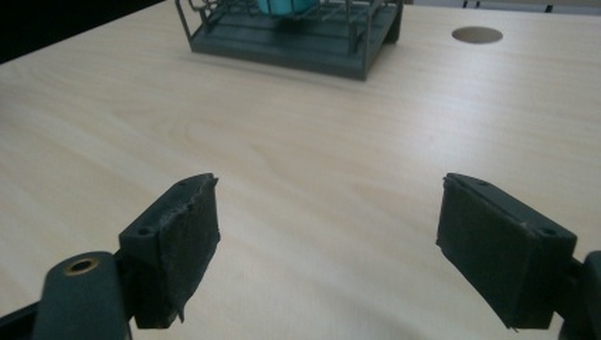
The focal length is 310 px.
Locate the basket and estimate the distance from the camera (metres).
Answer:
[291,43], 0.338 metres

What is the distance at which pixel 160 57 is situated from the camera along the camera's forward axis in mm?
387

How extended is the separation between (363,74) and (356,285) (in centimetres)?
20.5

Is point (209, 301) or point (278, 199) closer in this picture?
point (209, 301)

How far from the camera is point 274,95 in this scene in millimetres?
293

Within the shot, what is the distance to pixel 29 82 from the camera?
0.372 m

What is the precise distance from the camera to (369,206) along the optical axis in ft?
0.622

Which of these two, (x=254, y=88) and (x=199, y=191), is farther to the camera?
(x=254, y=88)

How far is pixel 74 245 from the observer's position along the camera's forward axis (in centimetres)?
18.9

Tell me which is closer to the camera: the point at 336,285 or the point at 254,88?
the point at 336,285

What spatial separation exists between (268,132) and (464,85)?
0.180 metres

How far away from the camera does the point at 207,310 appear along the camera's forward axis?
153mm

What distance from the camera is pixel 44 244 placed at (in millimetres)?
192

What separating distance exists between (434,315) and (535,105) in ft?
0.663

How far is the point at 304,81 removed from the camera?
12.09 inches

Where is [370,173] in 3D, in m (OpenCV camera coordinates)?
(0.048, 0.003, 0.209)

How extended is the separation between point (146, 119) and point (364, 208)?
218 mm

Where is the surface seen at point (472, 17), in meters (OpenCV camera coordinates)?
(0.214, -0.188, 0.379)
